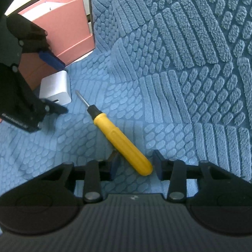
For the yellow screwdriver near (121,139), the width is two centimetres.
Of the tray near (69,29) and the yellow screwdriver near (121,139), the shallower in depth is the yellow screwdriver.
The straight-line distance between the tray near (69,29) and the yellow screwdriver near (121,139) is twenty-one centimetres.
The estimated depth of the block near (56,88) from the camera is nineteen centimetres.
